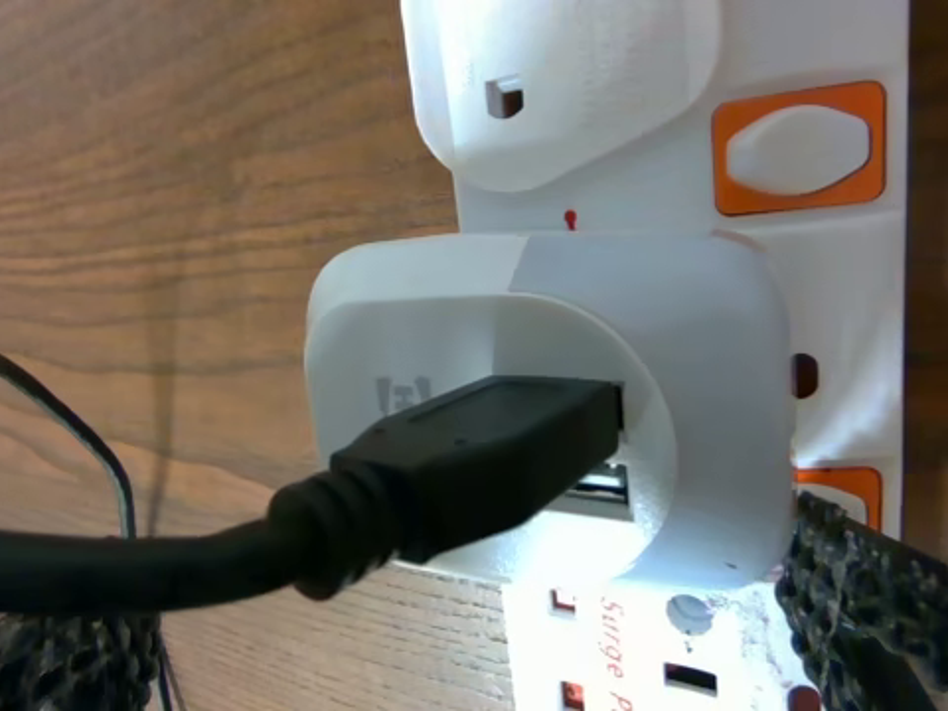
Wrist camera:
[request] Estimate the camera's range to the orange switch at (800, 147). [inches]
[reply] About 3.3 in
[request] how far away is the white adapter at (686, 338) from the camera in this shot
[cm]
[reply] About 6.7 cm
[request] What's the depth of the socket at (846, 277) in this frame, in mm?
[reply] About 87 mm
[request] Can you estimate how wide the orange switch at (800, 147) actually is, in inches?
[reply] About 0.6 in
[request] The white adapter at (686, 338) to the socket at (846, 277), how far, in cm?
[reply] About 3.7 cm
